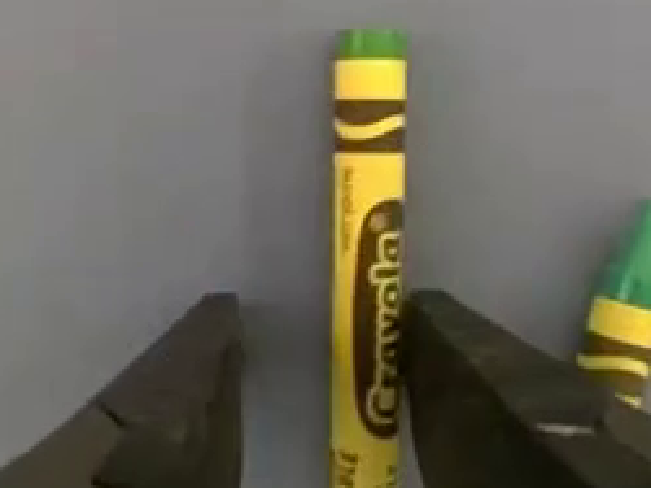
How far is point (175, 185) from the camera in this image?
0.108 m

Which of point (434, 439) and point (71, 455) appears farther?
point (434, 439)

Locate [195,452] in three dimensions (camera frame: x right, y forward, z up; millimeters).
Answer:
(-11, 72, -18)

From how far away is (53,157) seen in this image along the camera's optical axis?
106 millimetres

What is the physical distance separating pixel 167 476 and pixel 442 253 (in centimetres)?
5.8

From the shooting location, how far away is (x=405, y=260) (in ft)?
0.368

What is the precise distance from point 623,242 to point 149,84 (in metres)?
0.065

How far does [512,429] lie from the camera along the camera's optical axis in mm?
74

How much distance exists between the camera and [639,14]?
112 mm

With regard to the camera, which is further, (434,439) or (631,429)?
(434,439)

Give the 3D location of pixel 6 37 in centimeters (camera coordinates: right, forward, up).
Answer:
(-4.1, 10.3, 2.6)

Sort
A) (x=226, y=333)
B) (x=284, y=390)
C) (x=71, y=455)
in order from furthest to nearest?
1. (x=284, y=390)
2. (x=226, y=333)
3. (x=71, y=455)

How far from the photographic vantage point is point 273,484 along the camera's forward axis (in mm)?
114

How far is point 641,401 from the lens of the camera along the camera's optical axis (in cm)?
11.8

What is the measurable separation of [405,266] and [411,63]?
0.086ft

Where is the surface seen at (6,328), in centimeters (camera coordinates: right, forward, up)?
(-4.2, 10.7, -1.1)

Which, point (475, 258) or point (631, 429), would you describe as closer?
point (631, 429)

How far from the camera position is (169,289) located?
109mm

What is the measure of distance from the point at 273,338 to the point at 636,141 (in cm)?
5.4

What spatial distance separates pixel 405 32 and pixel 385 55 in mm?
12

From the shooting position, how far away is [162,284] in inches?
4.29

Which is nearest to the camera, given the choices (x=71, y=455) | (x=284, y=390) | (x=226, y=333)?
(x=71, y=455)
